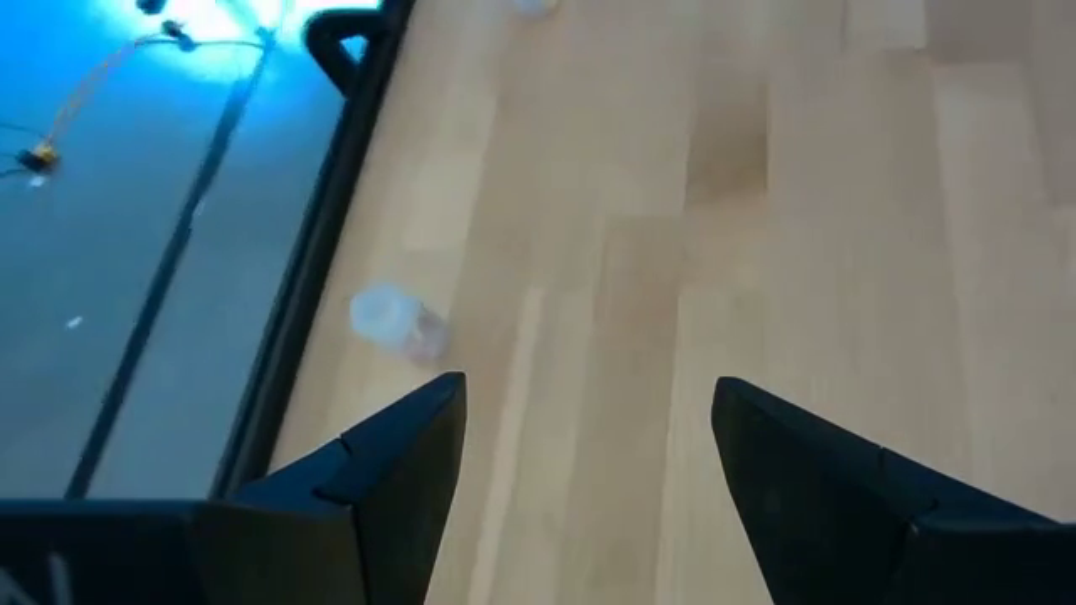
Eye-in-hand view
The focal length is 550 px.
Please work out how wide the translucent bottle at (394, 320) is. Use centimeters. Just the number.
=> 3.3
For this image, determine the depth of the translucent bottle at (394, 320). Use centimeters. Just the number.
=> 29.4
